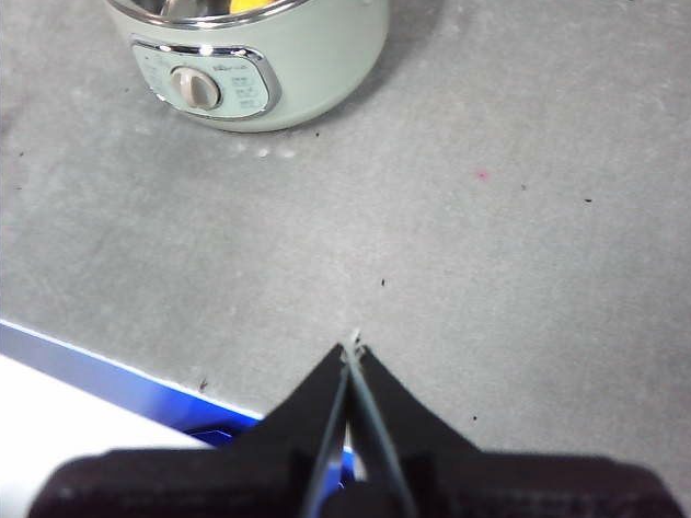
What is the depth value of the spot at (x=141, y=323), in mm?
~409 mm

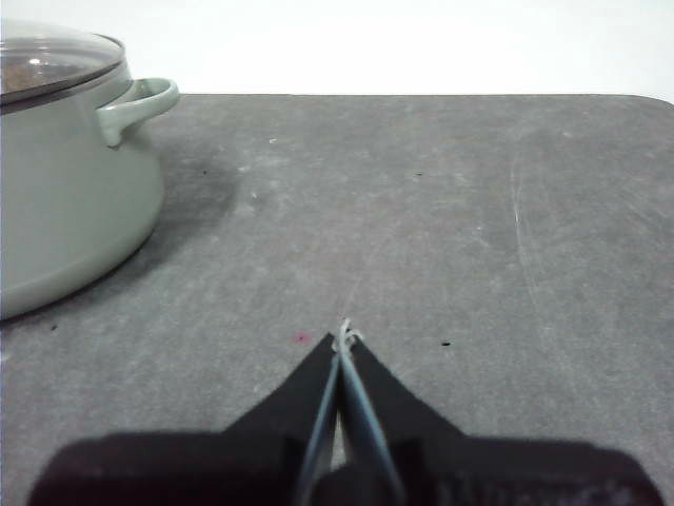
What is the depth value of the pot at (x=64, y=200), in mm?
~281 mm

